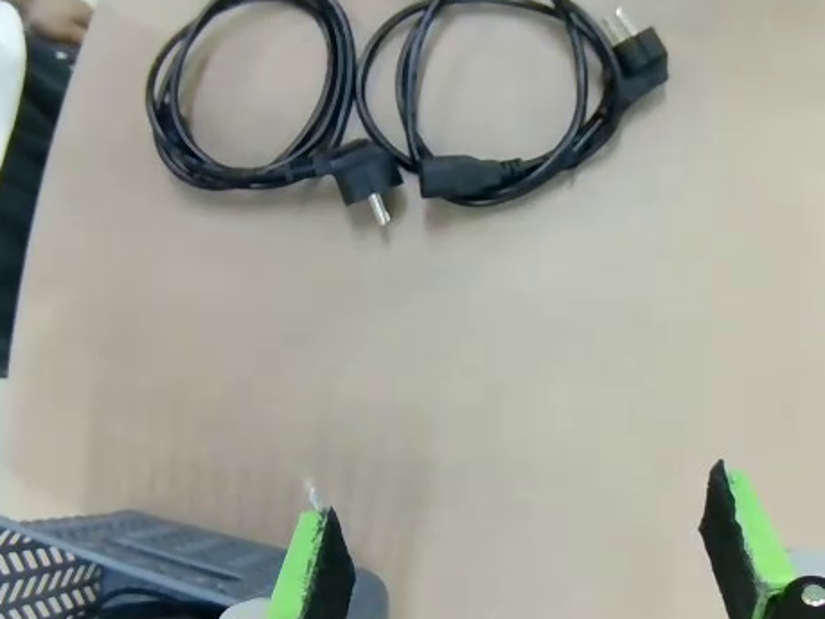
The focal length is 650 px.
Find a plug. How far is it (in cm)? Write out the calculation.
Pixel: (363, 171)
Edges: (344, 202), (378, 148)
Apparent size = √((378 − 344)² + (202 − 148)²) = 64 px
Actual size ≈ 3.7 cm
Depth = focal length × actual size / apparent size = 650 × 3.7 / 64 = 37.6 cm
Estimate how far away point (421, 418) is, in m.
0.38
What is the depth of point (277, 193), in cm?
40.3
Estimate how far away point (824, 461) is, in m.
0.34
